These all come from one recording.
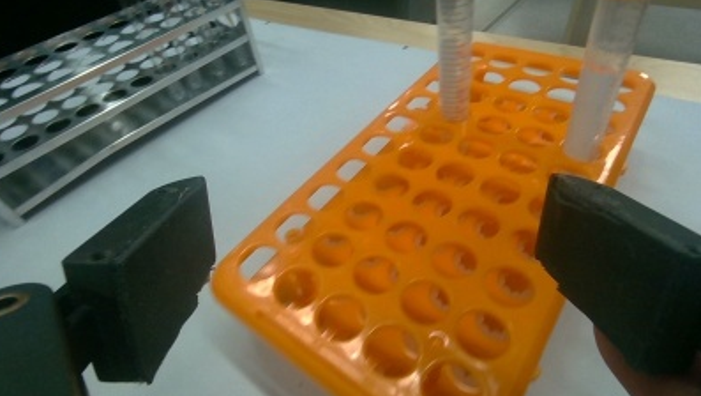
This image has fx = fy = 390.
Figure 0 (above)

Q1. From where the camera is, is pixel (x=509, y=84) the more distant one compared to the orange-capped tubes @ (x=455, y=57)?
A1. yes

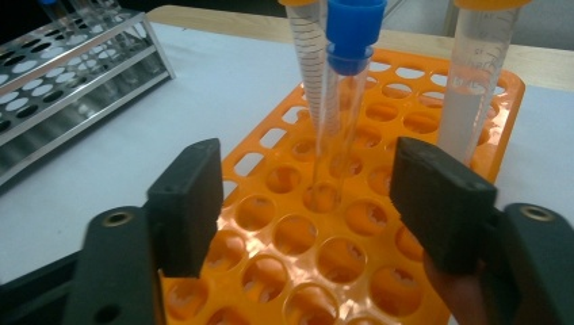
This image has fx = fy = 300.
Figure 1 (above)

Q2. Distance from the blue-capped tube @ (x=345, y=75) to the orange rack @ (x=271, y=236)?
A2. 7.4 cm

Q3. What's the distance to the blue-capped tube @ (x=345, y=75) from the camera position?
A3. 9.2 cm

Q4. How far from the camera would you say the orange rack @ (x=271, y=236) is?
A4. 12.9 cm

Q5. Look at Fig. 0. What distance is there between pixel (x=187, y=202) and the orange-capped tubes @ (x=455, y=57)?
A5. 15.3 cm

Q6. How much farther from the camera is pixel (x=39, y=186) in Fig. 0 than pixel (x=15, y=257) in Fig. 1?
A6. 7.0 cm

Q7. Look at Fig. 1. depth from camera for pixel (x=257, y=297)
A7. 11.4 cm

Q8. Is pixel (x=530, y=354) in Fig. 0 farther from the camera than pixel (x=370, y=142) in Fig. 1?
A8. no

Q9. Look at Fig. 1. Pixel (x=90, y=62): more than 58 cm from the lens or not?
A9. no

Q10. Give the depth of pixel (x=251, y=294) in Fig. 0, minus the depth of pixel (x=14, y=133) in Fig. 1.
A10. -8.6 cm

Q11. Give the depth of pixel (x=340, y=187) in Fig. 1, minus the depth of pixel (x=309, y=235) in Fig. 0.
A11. -3.4 cm

